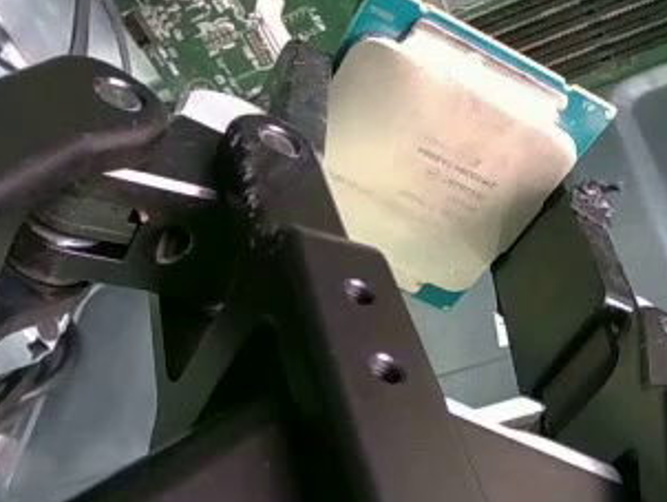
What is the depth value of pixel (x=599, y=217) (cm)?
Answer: around 14.4cm
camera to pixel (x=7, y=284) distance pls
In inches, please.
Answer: around 4.0in
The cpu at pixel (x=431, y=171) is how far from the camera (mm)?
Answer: around 145mm
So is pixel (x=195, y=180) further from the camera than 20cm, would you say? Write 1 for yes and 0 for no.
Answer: 0
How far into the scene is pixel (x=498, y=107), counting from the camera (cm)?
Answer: around 13.6cm
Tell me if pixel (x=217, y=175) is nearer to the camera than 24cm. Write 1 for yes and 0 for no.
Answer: 1
